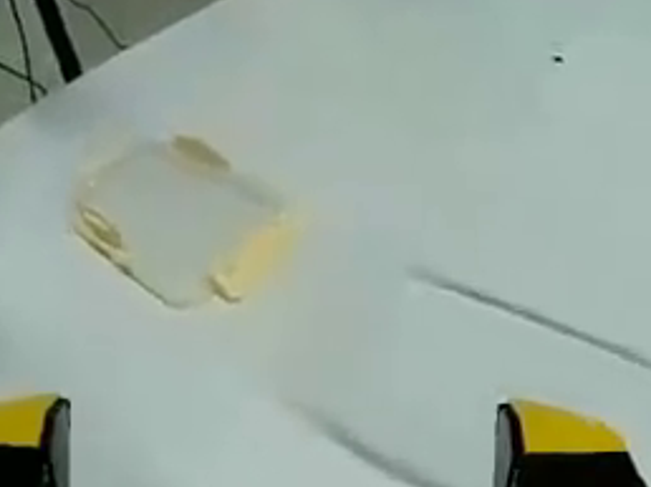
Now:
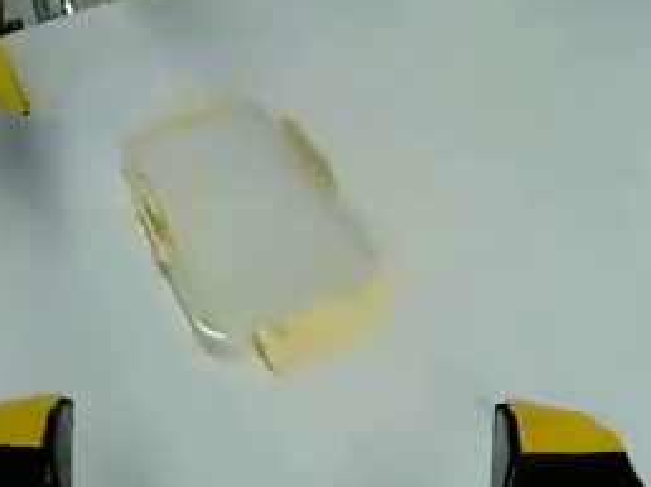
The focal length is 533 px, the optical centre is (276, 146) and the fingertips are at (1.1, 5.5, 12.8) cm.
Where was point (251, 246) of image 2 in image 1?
[184, 229]
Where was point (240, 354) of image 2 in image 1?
[202, 300]
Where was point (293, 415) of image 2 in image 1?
[259, 322]
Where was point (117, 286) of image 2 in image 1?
[91, 298]
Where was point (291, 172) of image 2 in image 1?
[194, 174]
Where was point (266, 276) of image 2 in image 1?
[202, 244]
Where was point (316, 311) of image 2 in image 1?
[249, 250]
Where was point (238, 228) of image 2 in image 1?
[171, 222]
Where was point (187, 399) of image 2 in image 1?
[175, 345]
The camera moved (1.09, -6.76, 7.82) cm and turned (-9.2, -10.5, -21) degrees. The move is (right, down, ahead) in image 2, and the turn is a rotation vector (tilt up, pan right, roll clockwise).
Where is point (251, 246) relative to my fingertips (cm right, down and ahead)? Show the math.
Same point in image 1: (184, 229)
Lens distortion: small
With the camera's turn undone = (184, 229) rotated by (9.2, 10.5, 21) degrees = (273, 124)
Shift in y = 124 - 246 = -122 px
Pixels from centre = 124 - 146 = -22 px
Depth = (focal length * move down - pixels from centre * move ahead) / shift = (533 * (-6.76) - (-22) * 7.82) / (-122) = (-3603.08 - (-172.04)) / (-122) = -3431.04 / (-122) = 28.1 cm
Right of the camera = (x - centre x) * depth / focal length = (251 - 276) * 28.1 / 533 = -1.3 cm
Down from the camera = (y - centre y) * depth / focal length = (246 - 146) * 28.1 / 533 = 5.3 cm
Offset = (right, down, depth) - fingertips = (-1.3, 5.3, 28.1) - (1.1, 5.5, 12.8) = (-2.4, -0.2, 15.3) cm
Between the fingers? no
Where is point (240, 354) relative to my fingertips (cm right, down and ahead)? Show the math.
Same point in image 1: (202, 300)
Lens distortion: small
With the camera's turn undone = (202, 300) rotated by (9.2, 10.5, 21) degrees = (266, 193)
Shift in y = 193 - 354 = -161 px
Pixels from centre = 193 - 146 = 47 px
Depth = (focal length * move down - pixels from centre * move ahead) / shift = (533 * (-6.76) - 47 * 7.82) / (-161) = (-3603.08 - 367.54) / (-161) = -3970.62 / (-161) = 24.7 cm
Right of the camera ~ -1.7 cm
Down from the camera ~ 10.2 cm
Offset = (right, down, depth) - fingertips = (-1.7, 10.2, 24.7) - (1.1, 5.5, 12.8) = (-2.8, 4.7, 11.9) cm
Between the fingers? no
